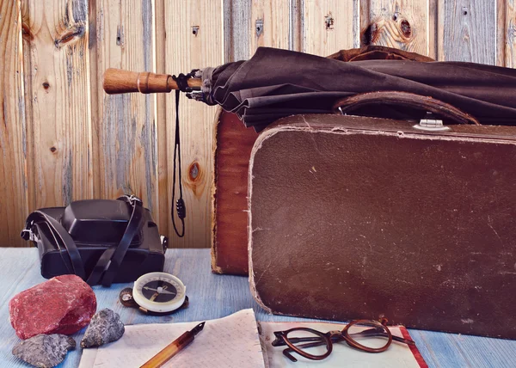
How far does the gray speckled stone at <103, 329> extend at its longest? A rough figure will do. 2 inches.
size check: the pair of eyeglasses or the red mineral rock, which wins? The pair of eyeglasses.
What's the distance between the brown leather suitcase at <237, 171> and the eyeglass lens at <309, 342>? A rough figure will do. 10 inches.
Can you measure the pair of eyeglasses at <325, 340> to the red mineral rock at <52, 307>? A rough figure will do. 11 inches.
